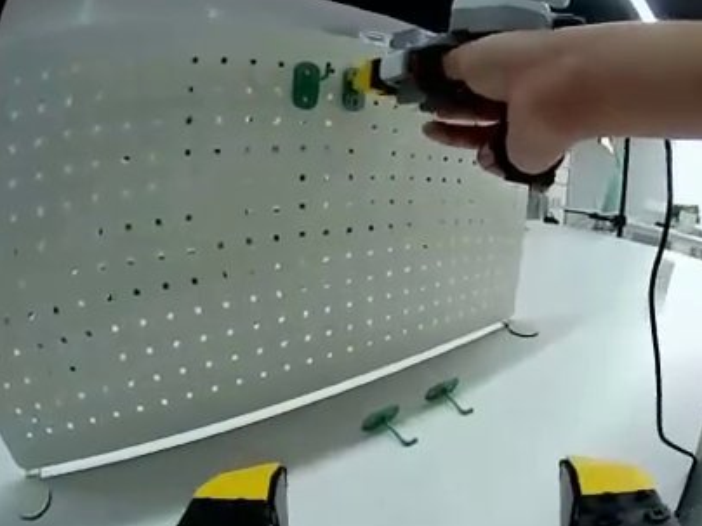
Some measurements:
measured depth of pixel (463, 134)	24.9 cm
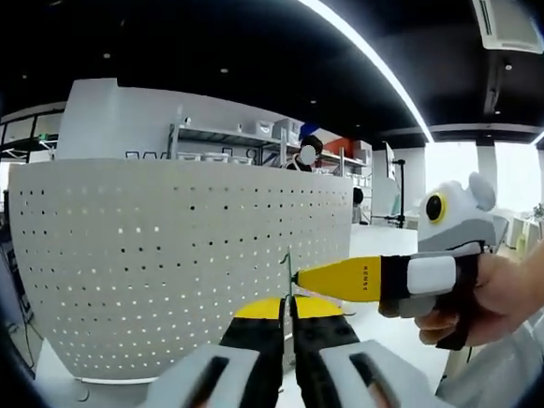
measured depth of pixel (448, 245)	11.0 cm
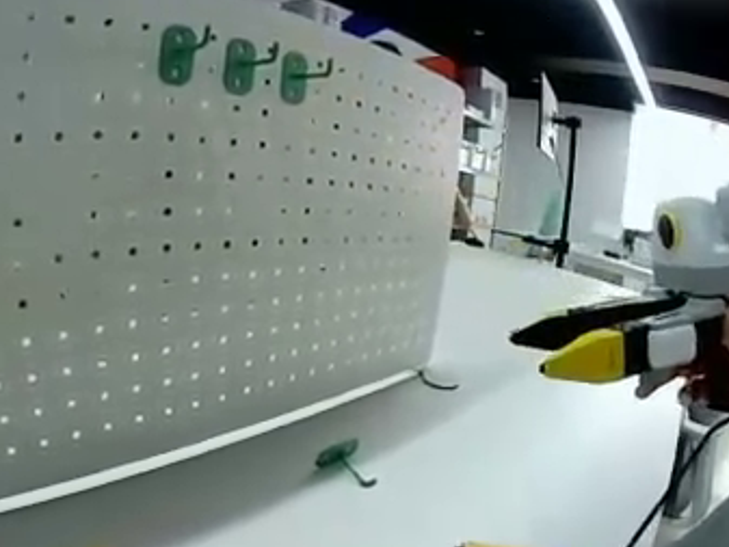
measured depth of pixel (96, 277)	26.1 cm
